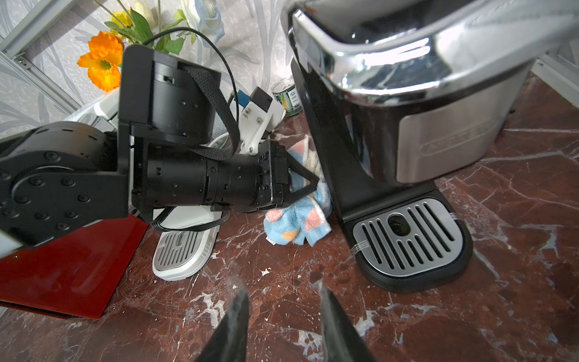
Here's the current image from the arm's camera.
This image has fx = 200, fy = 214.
What's the camera depth reading for the black coffee machine seen at (409, 72)?
[A] 68 millimeters [B] 43 millimeters
Answer:
A
Before I go further, how long is the slotted chrome drip tray seen at (409, 240)?
[A] 43 millimeters [B] 155 millimeters [C] 66 millimeters [D] 101 millimeters
Answer:
D
how far the cloth seen at (298, 223) from the black coffee machine seen at (409, 72)
[A] 503 millimeters [B] 322 millimeters [C] 206 millimeters
Answer:
C
What distance separates the slotted chrome drip tray seen at (409, 240) from the tin can seen at (284, 91)?
[A] 263 millimeters [B] 389 millimeters
Answer:
B
